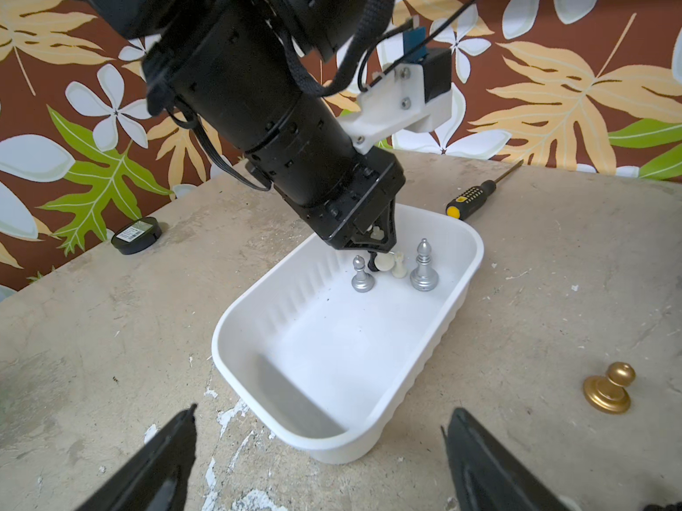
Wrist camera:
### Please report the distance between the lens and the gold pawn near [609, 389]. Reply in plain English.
The distance between the lens and the gold pawn near [609, 389] is 22.1 centimeters.

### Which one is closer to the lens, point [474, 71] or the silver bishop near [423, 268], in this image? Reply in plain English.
Of point [474, 71] and the silver bishop near [423, 268], the one in front from the camera's view is the silver bishop near [423, 268].

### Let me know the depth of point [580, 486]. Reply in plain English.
Point [580, 486] is at a depth of 19.8 centimeters.

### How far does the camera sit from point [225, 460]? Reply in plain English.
From the lens, point [225, 460] is about 23.6 centimeters away.

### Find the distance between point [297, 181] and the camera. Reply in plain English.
Relative to the camera, point [297, 181] sits at a depth of 18.3 centimeters.

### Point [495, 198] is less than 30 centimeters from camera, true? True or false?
false

